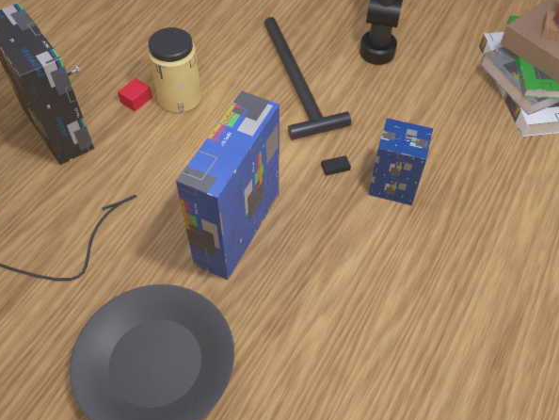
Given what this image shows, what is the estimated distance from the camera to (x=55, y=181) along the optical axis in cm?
105.2

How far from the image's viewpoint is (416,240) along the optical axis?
3.250ft

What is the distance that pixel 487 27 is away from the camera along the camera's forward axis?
4.204 feet

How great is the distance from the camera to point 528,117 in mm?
1098

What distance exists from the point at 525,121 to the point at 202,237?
2.006ft

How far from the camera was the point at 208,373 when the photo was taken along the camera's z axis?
2.814ft

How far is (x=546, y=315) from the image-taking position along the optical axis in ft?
3.012

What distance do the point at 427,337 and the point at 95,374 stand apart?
1.526 ft

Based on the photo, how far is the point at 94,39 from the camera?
4.108ft

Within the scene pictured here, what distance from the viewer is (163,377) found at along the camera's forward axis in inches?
33.84

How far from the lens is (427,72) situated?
120.5cm

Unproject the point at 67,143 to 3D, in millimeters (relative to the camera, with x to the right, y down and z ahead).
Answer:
(-351, -110, 1046)

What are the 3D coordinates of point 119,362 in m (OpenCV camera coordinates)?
(-0.220, 0.210, 0.871)

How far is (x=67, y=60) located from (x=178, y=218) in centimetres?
43.9

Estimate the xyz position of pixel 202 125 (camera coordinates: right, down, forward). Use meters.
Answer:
(-0.137, -0.150, 1.124)
